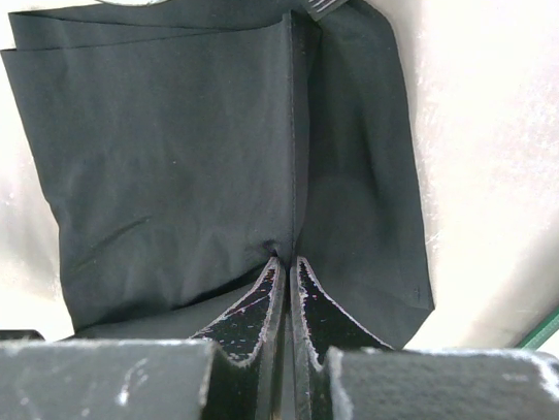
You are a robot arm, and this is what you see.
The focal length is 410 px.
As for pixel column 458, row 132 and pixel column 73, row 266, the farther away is pixel column 73, row 266.
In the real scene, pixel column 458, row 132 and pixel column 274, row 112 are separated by 6.4 cm, point to point.
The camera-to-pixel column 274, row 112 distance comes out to 14.5 cm.
